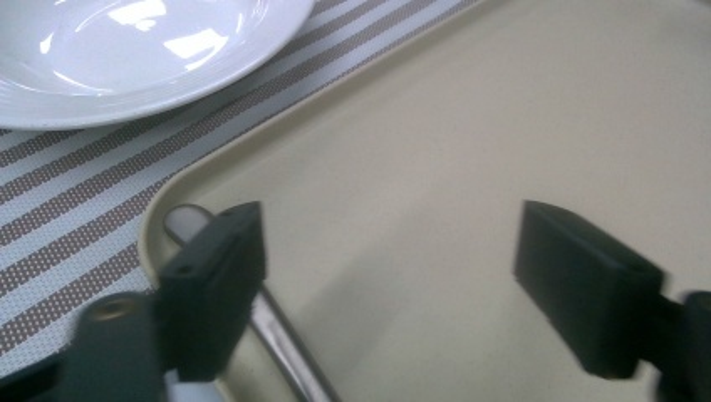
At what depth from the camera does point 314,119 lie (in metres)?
0.186

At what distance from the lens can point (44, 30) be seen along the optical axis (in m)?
0.214

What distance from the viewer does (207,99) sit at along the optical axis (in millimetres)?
198

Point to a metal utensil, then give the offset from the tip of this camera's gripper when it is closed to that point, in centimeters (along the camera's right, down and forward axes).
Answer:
(277,334), offset (-3.9, 4.2, 2.3)

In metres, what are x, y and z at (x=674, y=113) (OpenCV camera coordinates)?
(0.181, -0.050, 0.204)

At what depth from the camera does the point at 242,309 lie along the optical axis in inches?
3.12

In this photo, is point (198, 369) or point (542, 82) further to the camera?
point (542, 82)

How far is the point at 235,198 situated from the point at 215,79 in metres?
0.054

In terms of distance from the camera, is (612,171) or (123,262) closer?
(123,262)

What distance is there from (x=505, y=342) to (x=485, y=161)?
3.36 inches

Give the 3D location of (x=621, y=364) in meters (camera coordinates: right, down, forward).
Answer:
(0.050, 0.031, 0.068)

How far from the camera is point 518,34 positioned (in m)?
0.234

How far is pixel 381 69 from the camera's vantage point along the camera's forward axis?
0.202m

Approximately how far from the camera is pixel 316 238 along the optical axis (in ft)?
0.513

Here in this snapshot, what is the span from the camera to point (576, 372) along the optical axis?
0.134 metres

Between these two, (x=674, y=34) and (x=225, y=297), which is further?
(x=674, y=34)

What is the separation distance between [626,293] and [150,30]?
26.2cm

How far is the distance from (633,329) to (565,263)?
16 mm
